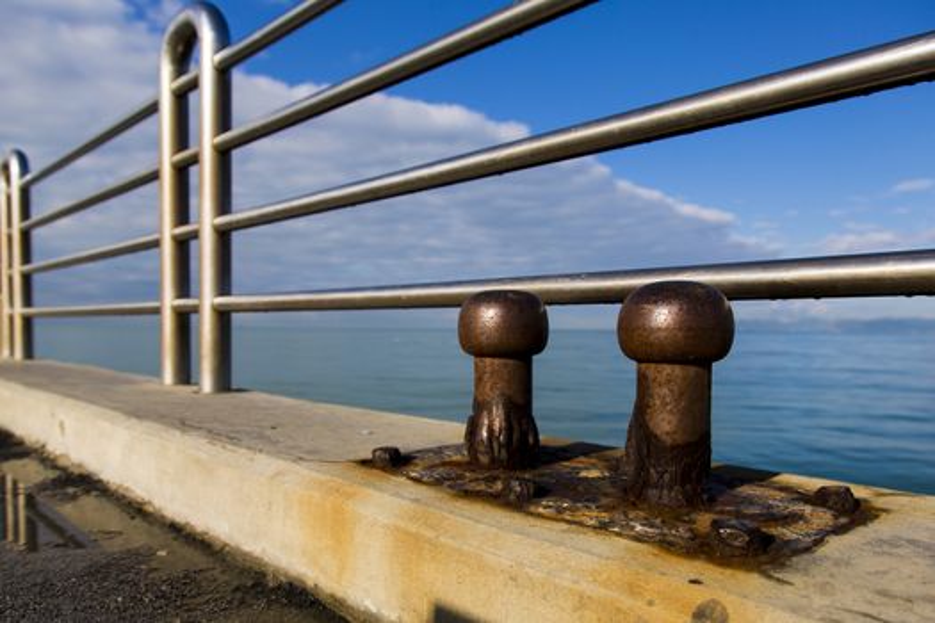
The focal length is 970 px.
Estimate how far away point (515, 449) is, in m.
1.002
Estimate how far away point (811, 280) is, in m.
0.885
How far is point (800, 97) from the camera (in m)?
0.903
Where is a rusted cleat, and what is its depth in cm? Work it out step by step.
Pixel: (672, 387)
Opposite edges: (663, 504), (679, 282)
Apparent size = sqrt((679 - 663)^2 + (504 - 282)^2) = 223 px
Real size: about 19.5 cm
Depth = focal length * real size / apparent size = 970 * 19.5 / 223 = 84.8 cm
